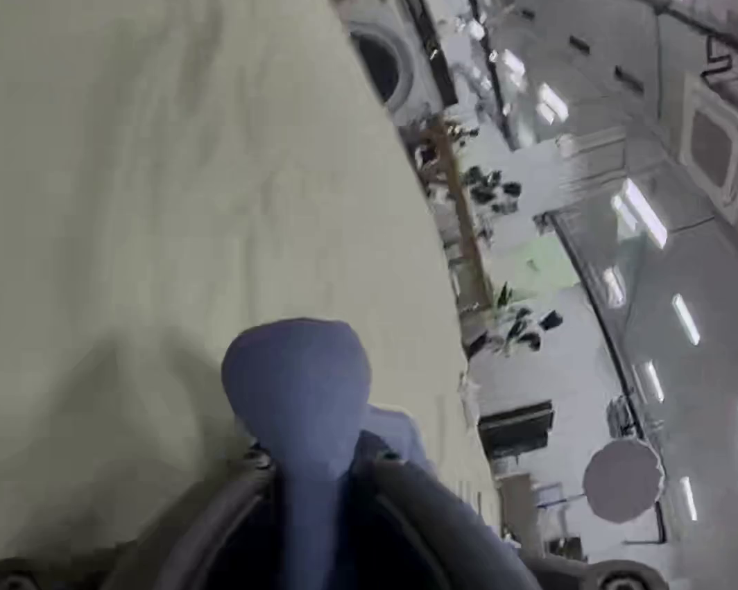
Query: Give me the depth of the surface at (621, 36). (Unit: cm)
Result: 573 cm
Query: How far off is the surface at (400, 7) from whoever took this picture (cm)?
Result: 120 cm
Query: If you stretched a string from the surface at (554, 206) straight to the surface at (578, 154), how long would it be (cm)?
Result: 113 cm
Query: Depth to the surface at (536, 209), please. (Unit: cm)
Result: 715 cm
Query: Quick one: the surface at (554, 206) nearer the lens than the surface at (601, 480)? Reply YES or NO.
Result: NO
